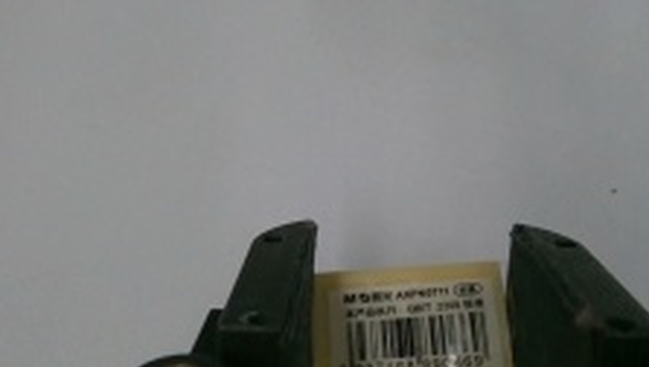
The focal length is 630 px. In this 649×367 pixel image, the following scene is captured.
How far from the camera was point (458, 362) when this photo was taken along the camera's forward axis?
3.31 inches

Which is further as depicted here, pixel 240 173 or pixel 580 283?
pixel 240 173

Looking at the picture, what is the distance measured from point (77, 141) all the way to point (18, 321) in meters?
0.045

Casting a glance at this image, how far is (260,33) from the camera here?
0.164 metres

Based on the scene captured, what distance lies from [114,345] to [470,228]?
7.9cm

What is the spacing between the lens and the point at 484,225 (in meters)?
0.135

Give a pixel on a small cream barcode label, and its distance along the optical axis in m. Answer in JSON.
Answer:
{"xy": [411, 333], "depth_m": 0.085}

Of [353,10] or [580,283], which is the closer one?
[580,283]

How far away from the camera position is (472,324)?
8.5 centimetres

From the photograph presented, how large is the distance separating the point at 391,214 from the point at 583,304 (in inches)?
2.79

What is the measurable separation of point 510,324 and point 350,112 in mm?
76

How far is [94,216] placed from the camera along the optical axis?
0.147 metres

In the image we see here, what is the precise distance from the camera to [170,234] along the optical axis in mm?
143

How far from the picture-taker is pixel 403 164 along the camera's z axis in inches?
5.64

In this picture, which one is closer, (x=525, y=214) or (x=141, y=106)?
(x=525, y=214)

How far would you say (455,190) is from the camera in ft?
0.456

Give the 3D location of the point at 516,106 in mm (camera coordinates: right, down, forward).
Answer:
(45, -18, 147)

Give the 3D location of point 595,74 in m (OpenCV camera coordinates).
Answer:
(0.064, -0.026, 0.148)
